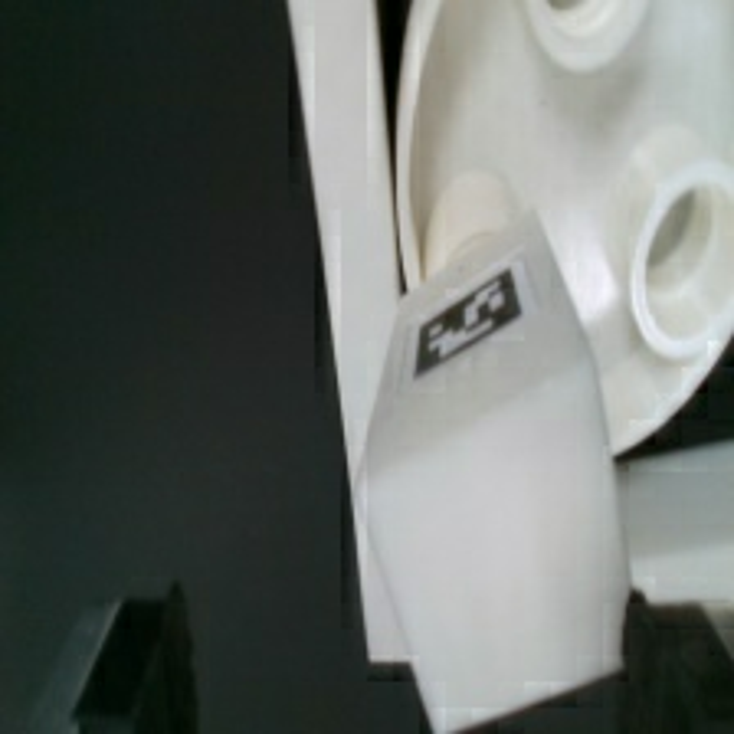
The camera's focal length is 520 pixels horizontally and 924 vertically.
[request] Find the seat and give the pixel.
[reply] (607, 132)
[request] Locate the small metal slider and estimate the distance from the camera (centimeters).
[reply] I don't see a small metal slider.
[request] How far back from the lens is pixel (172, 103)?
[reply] About 16.4 centimetres.
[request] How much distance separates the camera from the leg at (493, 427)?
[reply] About 7.5 centimetres.
